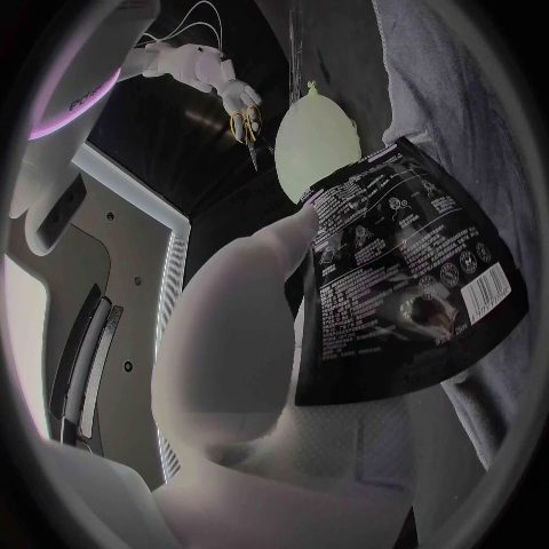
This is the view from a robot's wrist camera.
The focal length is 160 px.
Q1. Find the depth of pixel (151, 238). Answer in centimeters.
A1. 126.5 centimeters

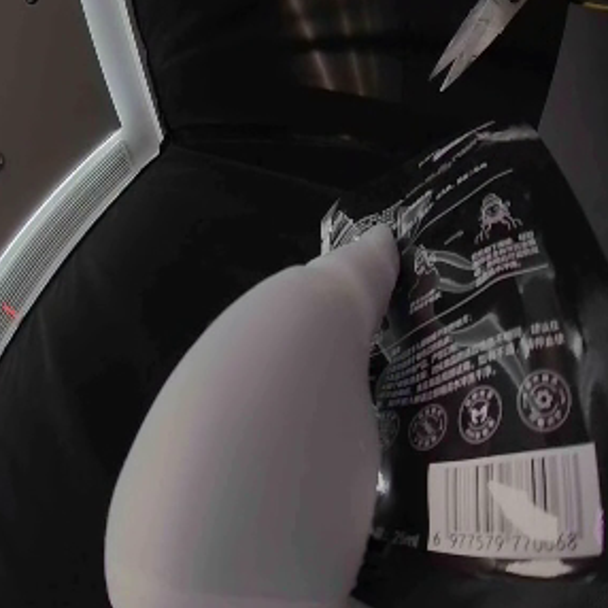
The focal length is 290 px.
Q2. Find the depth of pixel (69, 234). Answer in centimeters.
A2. 107.2 centimeters

